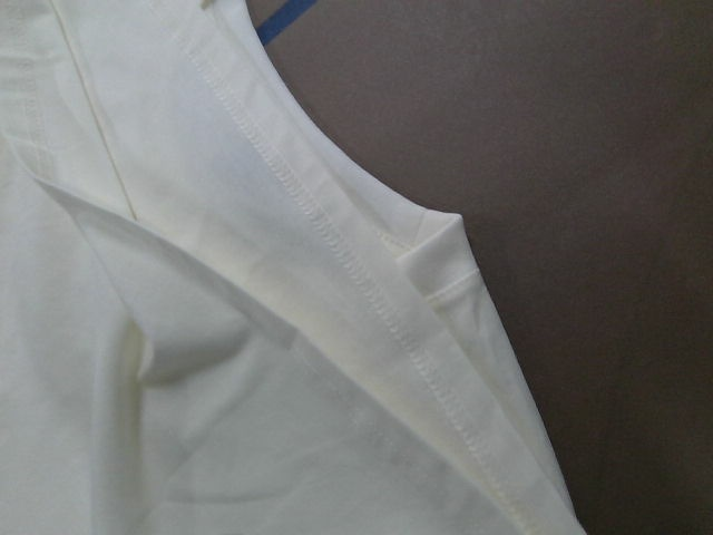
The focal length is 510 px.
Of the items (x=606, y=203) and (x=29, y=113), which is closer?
(x=606, y=203)

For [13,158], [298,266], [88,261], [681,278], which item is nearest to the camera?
[681,278]

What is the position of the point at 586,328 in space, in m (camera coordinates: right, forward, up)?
(0.086, 0.193, -0.023)

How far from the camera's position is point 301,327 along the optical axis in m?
0.222

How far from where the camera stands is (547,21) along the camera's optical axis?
205 mm

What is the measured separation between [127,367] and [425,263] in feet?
0.489

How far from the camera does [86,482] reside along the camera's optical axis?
0.248 m

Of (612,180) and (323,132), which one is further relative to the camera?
(323,132)

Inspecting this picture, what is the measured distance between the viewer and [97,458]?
0.811 feet

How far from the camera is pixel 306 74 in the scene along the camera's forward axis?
22.9cm

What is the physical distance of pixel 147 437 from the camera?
240 mm

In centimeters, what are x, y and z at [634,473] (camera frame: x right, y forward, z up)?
(10.0, 18.6, -7.5)

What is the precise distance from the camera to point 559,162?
7.87 inches

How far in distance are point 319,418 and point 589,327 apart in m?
0.114

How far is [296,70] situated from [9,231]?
0.582 ft

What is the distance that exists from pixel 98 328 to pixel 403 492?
162mm

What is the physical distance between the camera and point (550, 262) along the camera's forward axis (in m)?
0.199

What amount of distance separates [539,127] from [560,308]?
0.071m

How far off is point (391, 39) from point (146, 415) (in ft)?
0.664

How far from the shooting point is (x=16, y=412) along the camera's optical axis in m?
0.264

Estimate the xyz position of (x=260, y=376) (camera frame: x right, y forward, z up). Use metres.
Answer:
(-0.043, 0.226, -0.048)

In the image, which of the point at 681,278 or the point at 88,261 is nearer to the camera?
the point at 681,278

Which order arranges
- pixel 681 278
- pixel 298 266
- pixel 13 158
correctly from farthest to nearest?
pixel 13 158
pixel 298 266
pixel 681 278
